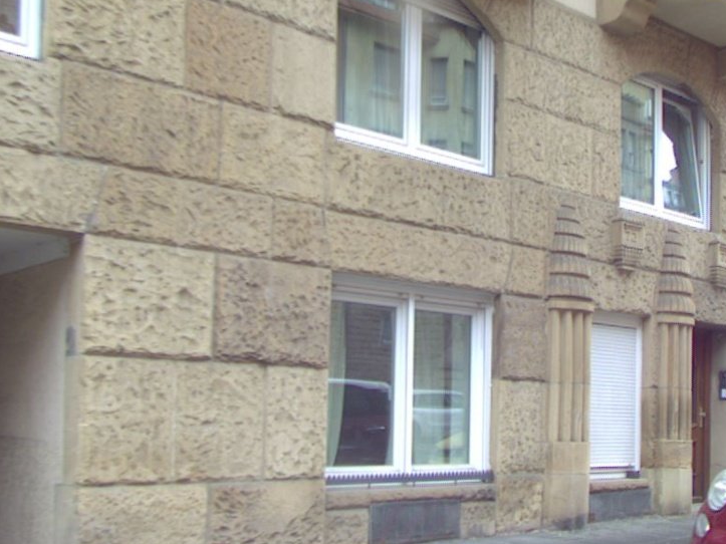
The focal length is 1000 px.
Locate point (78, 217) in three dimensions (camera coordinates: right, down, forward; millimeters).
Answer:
(-1865, -340, 6624)

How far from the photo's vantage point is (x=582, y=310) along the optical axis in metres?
9.69

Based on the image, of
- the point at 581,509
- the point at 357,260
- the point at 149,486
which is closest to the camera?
the point at 149,486

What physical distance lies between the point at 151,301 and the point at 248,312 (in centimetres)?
81

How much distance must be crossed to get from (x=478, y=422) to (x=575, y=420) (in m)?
1.05

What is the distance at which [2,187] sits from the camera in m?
6.31

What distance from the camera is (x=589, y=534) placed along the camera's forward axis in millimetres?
8997

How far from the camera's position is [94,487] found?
650cm

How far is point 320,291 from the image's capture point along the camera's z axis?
25.7ft

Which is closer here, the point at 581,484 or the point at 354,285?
the point at 354,285

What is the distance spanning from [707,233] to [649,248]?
1.20m

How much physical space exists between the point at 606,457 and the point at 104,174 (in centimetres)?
608

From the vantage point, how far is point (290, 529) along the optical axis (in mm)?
7509

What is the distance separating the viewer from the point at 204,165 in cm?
728

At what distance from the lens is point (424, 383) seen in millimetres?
9490

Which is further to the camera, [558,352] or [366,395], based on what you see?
[366,395]

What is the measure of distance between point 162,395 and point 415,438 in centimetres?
254

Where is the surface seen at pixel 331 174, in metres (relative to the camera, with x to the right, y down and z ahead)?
(-0.25, -0.74, 8.05)

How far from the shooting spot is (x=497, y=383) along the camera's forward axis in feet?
30.2

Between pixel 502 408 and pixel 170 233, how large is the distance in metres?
3.70

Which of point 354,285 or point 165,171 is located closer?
point 165,171

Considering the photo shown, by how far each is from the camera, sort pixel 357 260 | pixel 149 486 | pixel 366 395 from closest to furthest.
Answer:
pixel 149 486 → pixel 357 260 → pixel 366 395

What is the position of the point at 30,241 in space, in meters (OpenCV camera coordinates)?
(-2.41, -0.20, 7.32)
